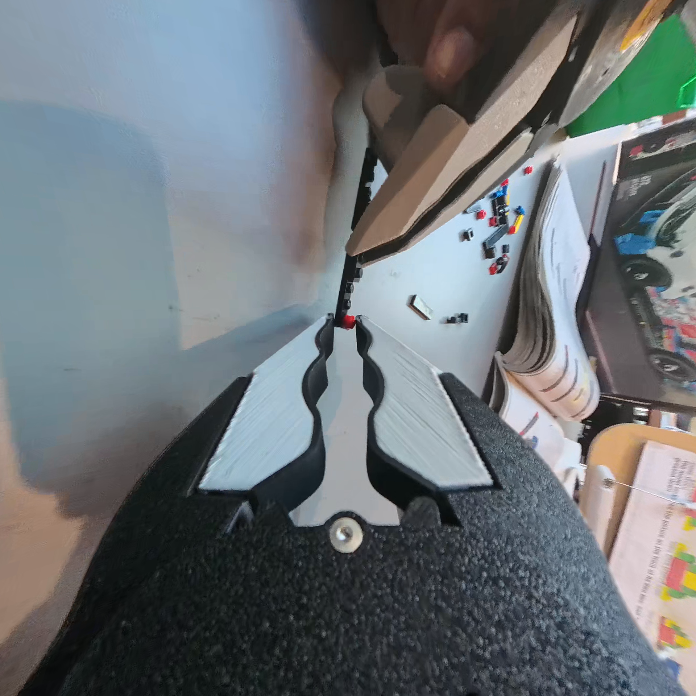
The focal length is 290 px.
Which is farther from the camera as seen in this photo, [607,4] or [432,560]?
[607,4]

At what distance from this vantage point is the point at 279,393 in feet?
0.29

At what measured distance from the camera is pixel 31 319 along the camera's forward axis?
9.0cm

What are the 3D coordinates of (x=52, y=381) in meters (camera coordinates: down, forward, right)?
(0.011, 0.094, -0.096)

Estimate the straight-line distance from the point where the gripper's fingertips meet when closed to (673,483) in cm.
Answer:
46.4

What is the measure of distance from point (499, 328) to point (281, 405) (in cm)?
27.1

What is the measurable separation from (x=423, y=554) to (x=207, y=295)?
0.380ft

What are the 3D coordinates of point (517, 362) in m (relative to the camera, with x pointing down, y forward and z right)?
(0.013, 0.274, 0.159)

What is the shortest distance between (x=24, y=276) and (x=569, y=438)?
663 millimetres

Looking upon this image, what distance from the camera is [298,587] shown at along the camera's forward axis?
0.148 feet

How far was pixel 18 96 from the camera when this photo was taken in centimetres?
8.4

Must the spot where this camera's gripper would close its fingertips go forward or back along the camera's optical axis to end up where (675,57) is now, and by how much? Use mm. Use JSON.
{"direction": "forward", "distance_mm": 106}

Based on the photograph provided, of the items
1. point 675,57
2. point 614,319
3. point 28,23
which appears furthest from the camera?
point 614,319

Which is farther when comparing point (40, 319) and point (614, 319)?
point (614, 319)

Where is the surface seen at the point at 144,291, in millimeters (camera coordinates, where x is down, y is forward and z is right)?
(-21, 108, -75)

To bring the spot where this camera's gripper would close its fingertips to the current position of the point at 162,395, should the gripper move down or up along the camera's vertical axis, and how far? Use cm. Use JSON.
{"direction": "down", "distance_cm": 3.3}

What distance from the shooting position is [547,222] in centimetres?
30.3

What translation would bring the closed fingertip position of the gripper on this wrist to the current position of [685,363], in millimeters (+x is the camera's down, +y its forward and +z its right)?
(34, 235, 449)

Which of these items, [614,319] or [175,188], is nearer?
[175,188]

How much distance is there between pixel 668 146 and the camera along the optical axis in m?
0.47

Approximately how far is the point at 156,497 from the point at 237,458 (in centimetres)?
1.7

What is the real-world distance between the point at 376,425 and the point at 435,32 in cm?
14.2

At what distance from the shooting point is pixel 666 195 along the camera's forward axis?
0.46 meters

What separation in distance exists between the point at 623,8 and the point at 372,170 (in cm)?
9.6

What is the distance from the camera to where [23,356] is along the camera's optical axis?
90 mm

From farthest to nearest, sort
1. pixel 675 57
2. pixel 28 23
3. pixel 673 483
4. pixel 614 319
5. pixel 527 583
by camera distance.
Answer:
pixel 614 319 > pixel 673 483 > pixel 675 57 > pixel 28 23 > pixel 527 583

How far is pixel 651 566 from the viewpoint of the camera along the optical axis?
0.34m
